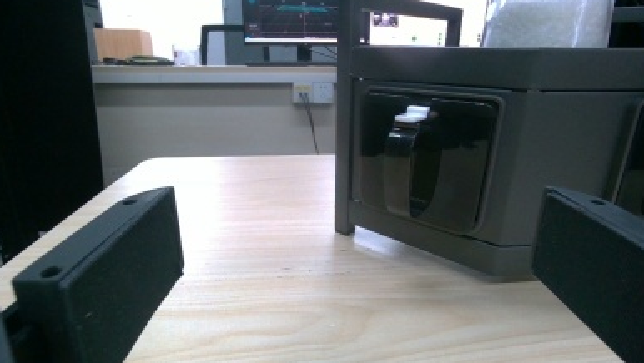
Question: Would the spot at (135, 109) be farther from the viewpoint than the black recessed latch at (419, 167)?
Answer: yes

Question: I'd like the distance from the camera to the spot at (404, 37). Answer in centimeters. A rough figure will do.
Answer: ~29 cm

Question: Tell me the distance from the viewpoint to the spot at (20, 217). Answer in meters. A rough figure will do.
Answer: ~1.11 m

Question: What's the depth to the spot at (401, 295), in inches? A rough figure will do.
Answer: ~8 in

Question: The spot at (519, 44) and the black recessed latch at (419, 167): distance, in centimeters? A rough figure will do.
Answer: ~8 cm

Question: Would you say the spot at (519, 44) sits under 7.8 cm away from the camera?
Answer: no

